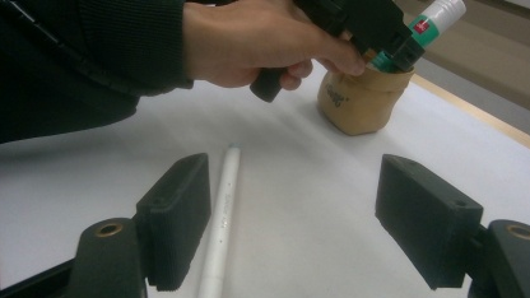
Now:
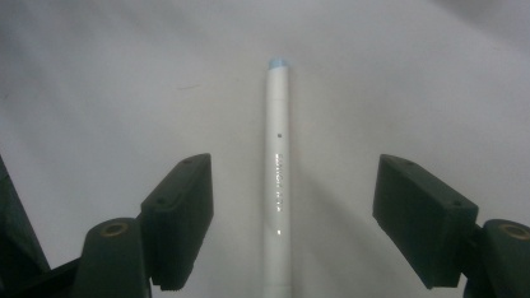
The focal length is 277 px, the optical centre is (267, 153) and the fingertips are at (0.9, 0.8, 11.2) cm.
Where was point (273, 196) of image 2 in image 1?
[219, 218]
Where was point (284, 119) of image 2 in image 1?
[234, 175]
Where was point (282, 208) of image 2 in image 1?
[224, 226]
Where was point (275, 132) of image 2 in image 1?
[226, 181]
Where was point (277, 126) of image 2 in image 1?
[228, 179]
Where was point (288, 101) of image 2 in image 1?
[238, 167]
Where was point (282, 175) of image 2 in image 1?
[227, 207]
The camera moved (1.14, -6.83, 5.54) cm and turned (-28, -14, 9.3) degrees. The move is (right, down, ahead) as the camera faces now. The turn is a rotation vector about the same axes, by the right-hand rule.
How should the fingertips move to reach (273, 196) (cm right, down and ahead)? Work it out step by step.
In image 1: (219, 218)
Lens distortion: small
Corrected for the turn = (219, 218) rotated by (28, 14, -9.3) degrees = (288, 81)
Shift in y = 81 - 196 = -115 px
Pixels from centre = 81 - 153 = -72 px
Depth = (focal length * move down - pixels from centre * move ahead) / shift = (277 * (-6.83) - (-72) * 5.54) / (-115) = (-1891.91 - (-398.88)) / (-115) = -1493.03 / (-115) = 13.0 cm
Right of the camera = (x - centre x) * depth / focal length = (273 - 267) * 13.0 / 277 = 0.3 cm
Down from the camera = (y - centre y) * depth / focal length = (196 - 153) * 13.0 / 277 = 2.0 cm
From the fingertips = (right, down, depth) - fingertips = (0.3, 2.0, 13.0) - (0.9, 0.8, 11.2) = (-0.6, 1.2, 1.8) cm
Between the fingers? maybe
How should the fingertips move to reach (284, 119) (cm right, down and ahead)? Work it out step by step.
In image 1: (234, 175)
Lens distortion: small
Corrected for the turn = (234, 175) rotated by (28, 14, -9.3) degrees = (296, 32)
Shift in y = 32 - 119 = -87 px
Pixels from centre = 32 - 153 = -121 px
Depth = (focal length * move down - pixels from centre * move ahead) / shift = (277 * (-6.83) - (-121) * 5.54) / (-87) = (-1891.91 - (-670.34)) / (-87) = -1221.57 / (-87) = 14.0 cm
Right of the camera = (x - centre x) * depth / focal length = (284 - 267) * 14.0 / 277 = 0.9 cm
Down from the camera = (y - centre y) * depth / focal length = (119 - 153) * 14.0 / 277 = -1.7 cm
From the fingertips = (right, down, depth) - fingertips = (0.9, -1.7, 14.0) - (0.9, 0.8, 11.2) = (0.0, -2.5, 2.8) cm
Between the fingers? no
